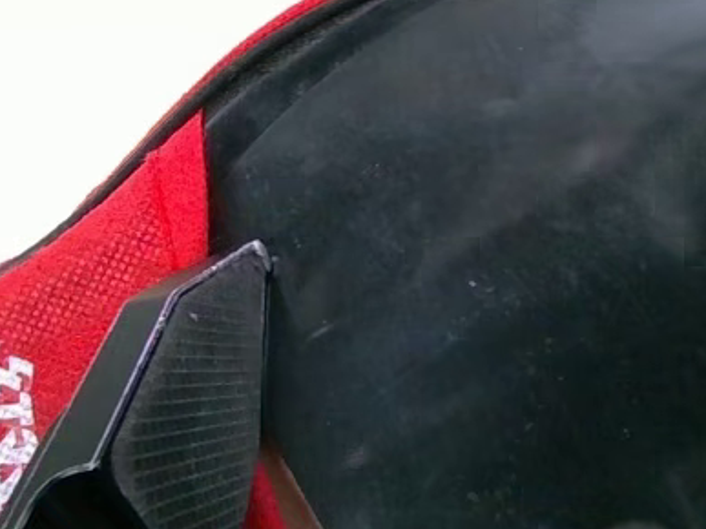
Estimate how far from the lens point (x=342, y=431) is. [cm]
9.4
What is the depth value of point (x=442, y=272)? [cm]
9.8
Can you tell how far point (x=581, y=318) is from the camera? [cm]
9.2
